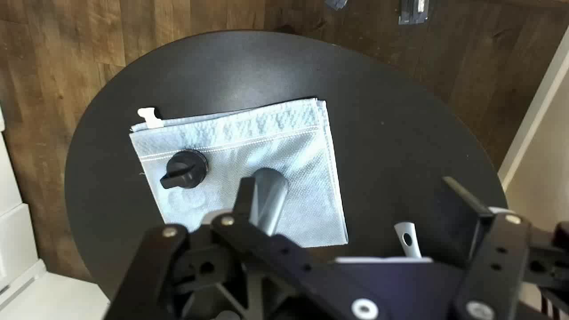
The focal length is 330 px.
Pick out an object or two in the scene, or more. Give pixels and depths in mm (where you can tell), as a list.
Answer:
- bottle [272,195]
- lid [186,169]: 578 mm

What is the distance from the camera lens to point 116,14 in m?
1.298

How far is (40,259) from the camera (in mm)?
2005

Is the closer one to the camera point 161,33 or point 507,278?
point 507,278

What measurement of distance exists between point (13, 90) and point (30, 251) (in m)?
0.958

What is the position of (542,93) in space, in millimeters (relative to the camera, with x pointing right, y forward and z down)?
(826, 1055, -217)

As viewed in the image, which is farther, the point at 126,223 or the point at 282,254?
the point at 126,223

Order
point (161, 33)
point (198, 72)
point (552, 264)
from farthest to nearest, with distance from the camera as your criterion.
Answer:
point (161, 33), point (198, 72), point (552, 264)

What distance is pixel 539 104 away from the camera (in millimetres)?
1063

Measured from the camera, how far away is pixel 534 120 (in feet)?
3.504

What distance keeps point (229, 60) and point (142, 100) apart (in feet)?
0.647

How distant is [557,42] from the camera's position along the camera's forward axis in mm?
1015

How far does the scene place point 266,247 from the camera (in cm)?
9.4

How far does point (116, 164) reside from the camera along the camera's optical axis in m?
0.705

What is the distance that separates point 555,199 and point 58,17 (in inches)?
74.76

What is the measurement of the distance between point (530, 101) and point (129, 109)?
3.997 feet

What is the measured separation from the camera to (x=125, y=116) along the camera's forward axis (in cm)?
65.0

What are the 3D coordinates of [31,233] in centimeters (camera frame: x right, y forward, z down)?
(-147.6, 188.7, 42.2)
